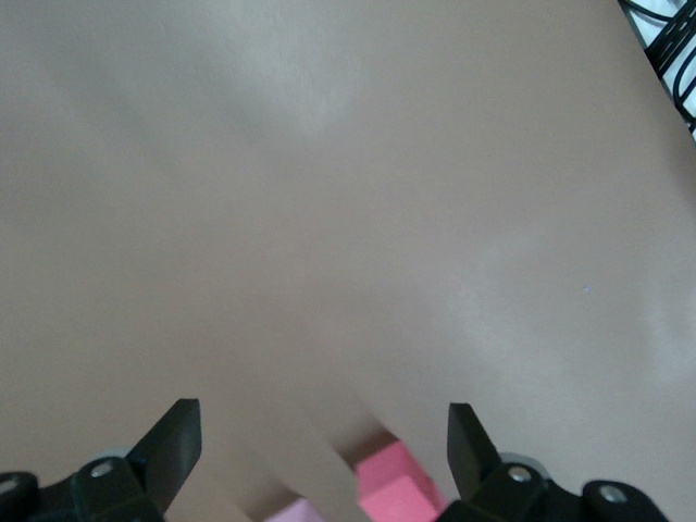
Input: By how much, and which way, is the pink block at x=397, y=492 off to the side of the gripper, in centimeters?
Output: 5.5 right
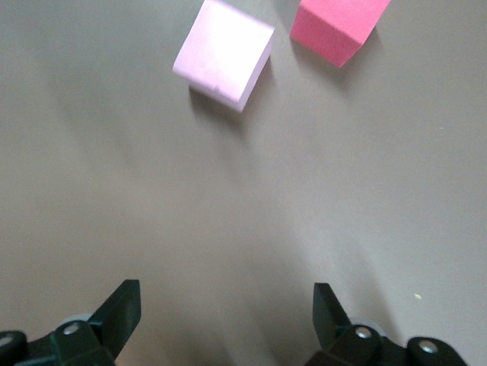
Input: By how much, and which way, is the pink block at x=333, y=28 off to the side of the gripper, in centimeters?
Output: 7.9 right
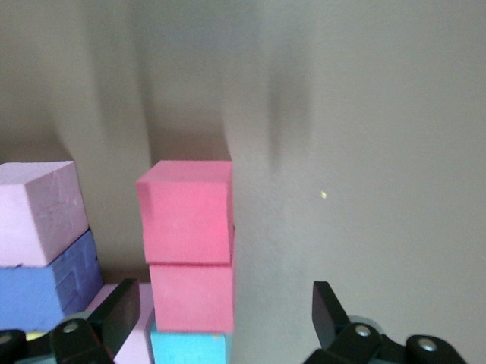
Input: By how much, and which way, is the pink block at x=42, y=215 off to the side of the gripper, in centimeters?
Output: 13.3 left
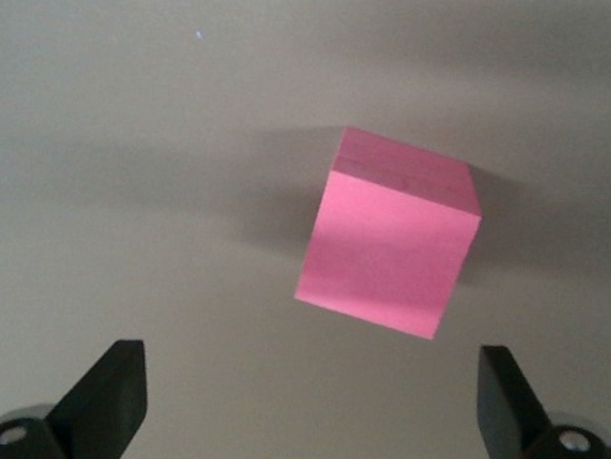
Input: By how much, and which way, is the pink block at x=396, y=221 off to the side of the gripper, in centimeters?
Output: 2.9 right
